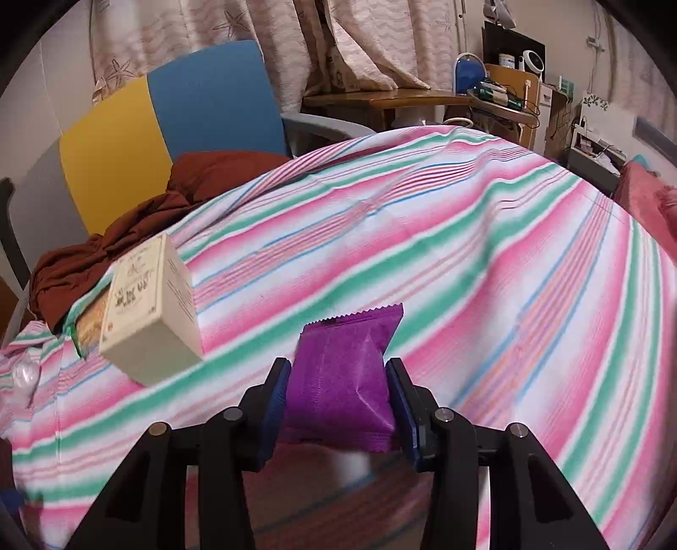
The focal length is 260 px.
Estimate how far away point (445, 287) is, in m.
0.16
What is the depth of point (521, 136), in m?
1.20
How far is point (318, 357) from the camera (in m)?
0.11
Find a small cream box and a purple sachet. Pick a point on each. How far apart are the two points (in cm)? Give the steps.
Small cream box: pixel (149, 339), depth: about 11.1 cm
Purple sachet: pixel (337, 388), depth: about 9.9 cm
Difference across the image: about 10.0 cm
Depth difference = 11.1 - 9.9 = 1.2 cm
Distance = sqrt(difference across the image^2 + depth difference^2) = sqrt(10.0^2 + 1.2^2) = 10.1 cm
